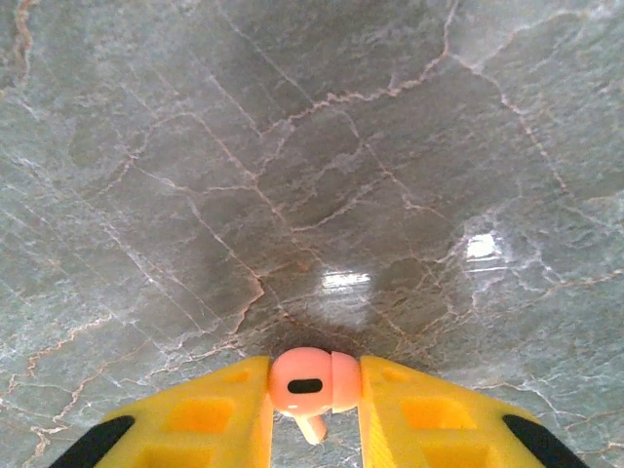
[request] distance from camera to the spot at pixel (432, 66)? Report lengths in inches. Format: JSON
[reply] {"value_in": 2.4}
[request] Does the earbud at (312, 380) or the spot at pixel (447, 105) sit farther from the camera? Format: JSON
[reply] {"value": "earbud at (312, 380)"}
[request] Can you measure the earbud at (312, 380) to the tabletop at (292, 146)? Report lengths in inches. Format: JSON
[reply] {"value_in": 2.0}
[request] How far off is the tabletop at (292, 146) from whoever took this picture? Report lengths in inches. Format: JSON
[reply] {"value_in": 2.7}
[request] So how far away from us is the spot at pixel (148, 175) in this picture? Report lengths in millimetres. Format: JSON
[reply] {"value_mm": 76}
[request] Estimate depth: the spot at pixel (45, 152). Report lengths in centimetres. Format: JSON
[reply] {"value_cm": 7.6}
